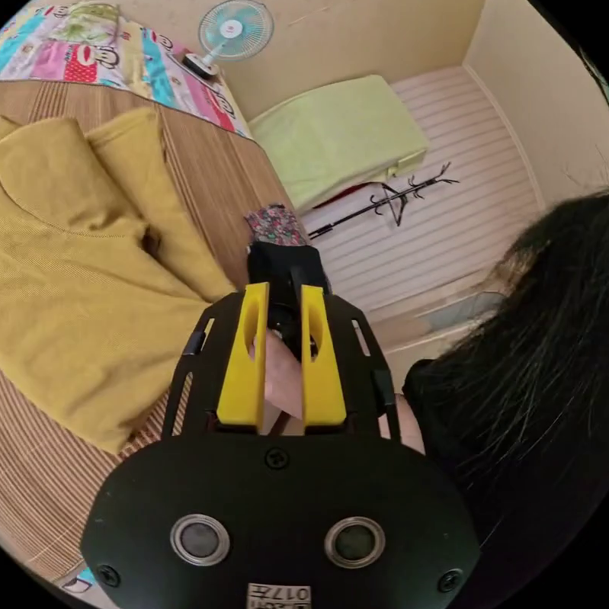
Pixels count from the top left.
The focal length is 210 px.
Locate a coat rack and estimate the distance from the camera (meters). <392, 199>, 2.21 m
